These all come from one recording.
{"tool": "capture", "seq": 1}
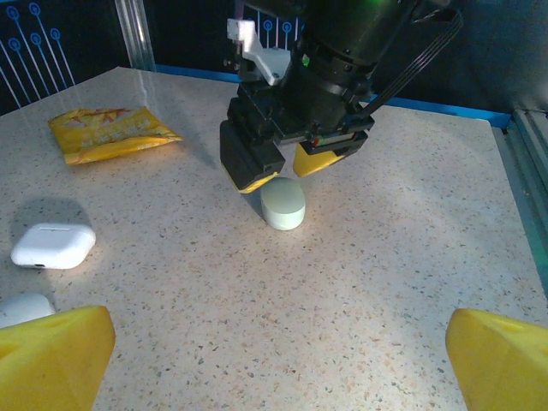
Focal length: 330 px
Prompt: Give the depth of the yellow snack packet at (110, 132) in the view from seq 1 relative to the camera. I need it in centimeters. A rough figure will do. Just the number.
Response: 43

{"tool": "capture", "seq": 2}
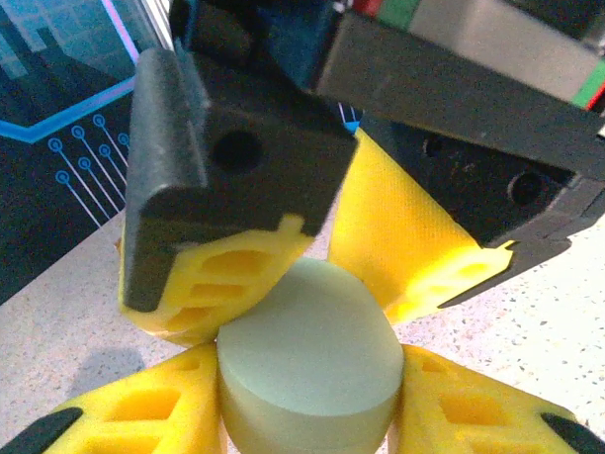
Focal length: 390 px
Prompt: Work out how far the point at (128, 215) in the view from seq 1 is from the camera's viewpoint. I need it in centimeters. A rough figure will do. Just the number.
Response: 33

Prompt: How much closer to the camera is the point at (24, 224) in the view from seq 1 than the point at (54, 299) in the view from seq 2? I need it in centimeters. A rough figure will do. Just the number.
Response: 11

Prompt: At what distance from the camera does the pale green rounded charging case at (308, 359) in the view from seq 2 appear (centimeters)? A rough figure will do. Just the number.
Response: 7

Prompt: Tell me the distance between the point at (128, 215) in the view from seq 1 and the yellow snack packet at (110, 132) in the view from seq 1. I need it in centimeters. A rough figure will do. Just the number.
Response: 17

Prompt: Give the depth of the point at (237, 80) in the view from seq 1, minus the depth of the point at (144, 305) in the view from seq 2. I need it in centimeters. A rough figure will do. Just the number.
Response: 60

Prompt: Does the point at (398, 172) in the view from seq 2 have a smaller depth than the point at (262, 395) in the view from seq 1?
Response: Yes

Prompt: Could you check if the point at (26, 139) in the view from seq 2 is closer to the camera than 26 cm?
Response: No

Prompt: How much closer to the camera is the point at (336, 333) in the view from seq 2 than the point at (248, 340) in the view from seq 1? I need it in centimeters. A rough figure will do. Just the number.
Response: 15

